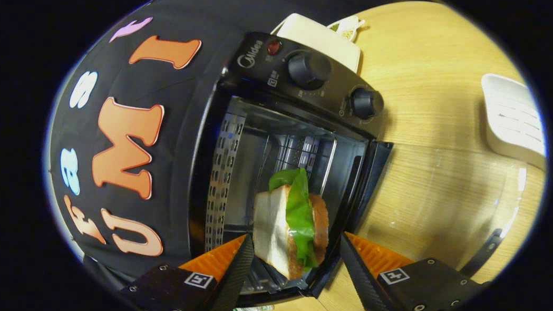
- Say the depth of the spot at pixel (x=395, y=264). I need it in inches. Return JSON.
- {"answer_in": 2.5}
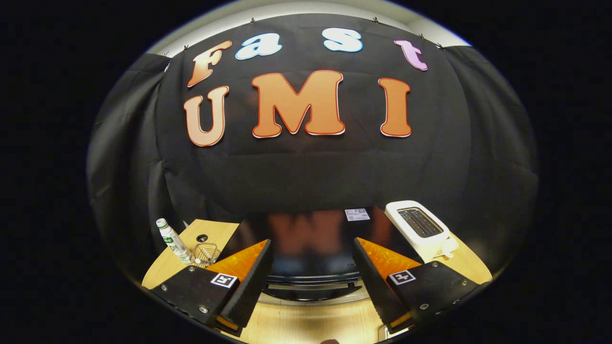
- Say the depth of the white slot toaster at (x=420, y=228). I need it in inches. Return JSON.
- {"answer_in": 10.3}
